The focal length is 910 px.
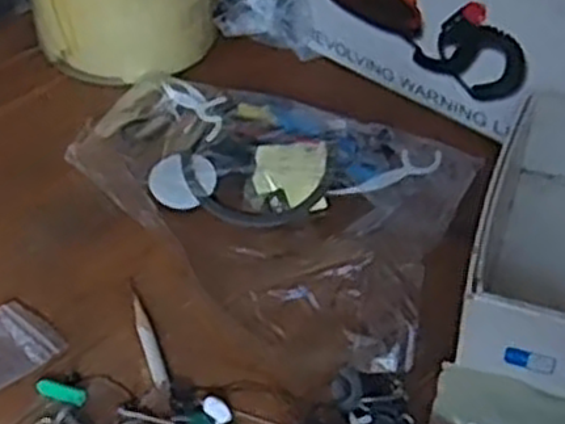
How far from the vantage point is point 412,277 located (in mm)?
425

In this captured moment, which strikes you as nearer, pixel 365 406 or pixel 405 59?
pixel 365 406

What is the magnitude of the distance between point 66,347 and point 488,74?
0.27m

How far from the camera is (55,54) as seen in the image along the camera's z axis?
1.919 feet

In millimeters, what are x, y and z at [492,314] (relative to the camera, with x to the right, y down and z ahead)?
(89, 44, 399)

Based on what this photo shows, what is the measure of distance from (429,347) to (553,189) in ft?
0.46

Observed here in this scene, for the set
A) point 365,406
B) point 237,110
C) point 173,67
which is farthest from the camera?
point 173,67

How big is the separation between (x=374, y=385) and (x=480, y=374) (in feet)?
0.16

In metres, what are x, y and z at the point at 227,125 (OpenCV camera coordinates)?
(-0.031, -0.049, 0.515)

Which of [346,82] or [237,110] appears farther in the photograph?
[346,82]

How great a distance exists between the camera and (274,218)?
50.3 cm

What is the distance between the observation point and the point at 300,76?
0.60 m

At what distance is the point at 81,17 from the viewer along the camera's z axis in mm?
551

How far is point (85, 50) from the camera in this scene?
0.57m

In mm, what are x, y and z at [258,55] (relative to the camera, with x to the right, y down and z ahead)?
(-16, -103, 601)

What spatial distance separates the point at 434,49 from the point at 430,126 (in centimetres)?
5.4

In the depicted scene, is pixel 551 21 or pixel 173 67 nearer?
pixel 551 21

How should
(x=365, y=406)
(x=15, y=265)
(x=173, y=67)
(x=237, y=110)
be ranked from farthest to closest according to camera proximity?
(x=173, y=67), (x=237, y=110), (x=15, y=265), (x=365, y=406)

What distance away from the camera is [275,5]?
22.69 inches

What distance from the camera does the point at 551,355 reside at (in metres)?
0.40

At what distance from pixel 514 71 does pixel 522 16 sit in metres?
0.03

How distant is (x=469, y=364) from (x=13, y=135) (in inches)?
11.47

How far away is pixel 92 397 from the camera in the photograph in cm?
41.6
